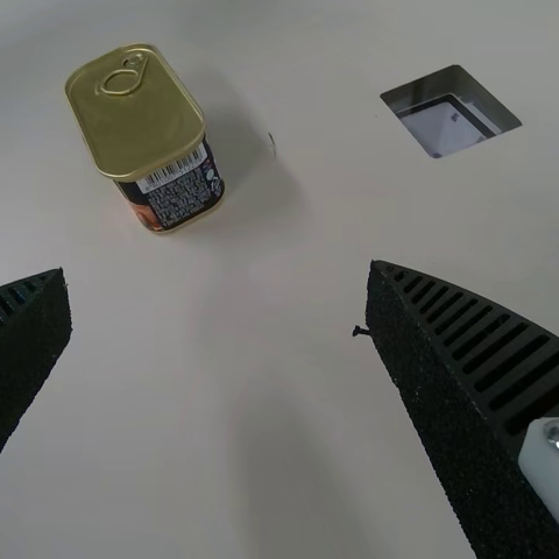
- Which direction of camera yaw, left or right, would take the white barcode farther from the middle of the image?
= right
- To drop the white barcode out of the shot soonest, which way should the camera pan, left or right?
= right
